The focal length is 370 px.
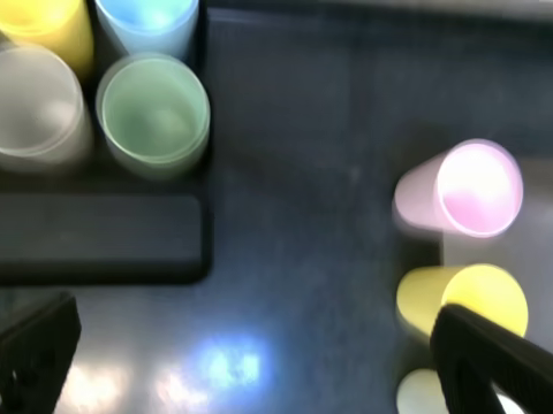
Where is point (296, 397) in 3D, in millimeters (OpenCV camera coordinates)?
(18, 175, 344)

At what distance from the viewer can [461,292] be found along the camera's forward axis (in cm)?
31.6

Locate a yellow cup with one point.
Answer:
[469, 301]

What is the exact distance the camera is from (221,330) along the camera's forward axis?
332 mm

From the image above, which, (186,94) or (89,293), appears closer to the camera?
(186,94)

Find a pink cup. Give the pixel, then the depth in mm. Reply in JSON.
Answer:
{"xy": [469, 190], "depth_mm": 337}

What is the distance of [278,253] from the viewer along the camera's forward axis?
353 mm

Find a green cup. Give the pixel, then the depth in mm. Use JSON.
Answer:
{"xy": [153, 114], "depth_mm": 274}

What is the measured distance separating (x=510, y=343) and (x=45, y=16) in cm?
29.8

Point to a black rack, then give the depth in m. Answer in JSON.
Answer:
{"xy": [61, 235], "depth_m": 0.302}

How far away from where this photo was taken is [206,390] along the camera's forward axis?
12.70 inches

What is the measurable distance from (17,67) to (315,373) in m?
0.344

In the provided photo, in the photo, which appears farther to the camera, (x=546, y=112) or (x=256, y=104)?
(x=546, y=112)

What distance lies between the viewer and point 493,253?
421 mm

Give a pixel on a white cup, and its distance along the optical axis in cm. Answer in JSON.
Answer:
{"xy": [423, 395], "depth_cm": 35.0}

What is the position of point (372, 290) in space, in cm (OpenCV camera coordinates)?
(9.2, 8.2, 37.6)

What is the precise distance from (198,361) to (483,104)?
1.316ft

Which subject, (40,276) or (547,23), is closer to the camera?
(40,276)

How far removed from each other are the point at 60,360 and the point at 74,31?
0.807ft

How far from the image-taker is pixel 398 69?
1.331 ft

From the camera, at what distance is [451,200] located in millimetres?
344

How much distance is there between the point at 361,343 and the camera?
36.7cm

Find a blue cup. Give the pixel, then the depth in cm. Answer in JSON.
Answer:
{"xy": [146, 17], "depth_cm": 26.4}
